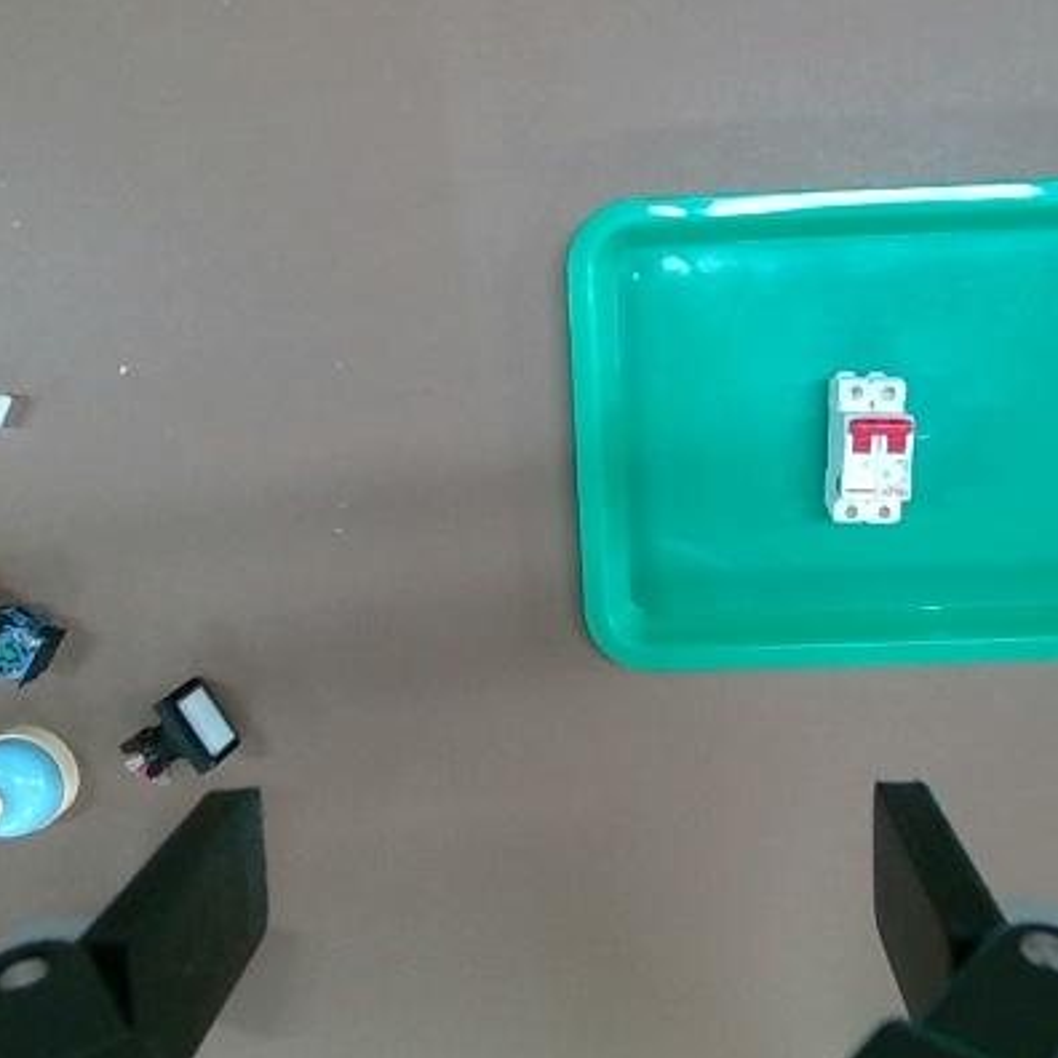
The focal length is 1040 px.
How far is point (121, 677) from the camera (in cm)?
63.4
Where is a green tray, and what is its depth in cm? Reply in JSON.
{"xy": [1024, 303], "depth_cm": 57.5}
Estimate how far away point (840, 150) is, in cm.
57.1
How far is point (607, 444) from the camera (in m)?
0.580
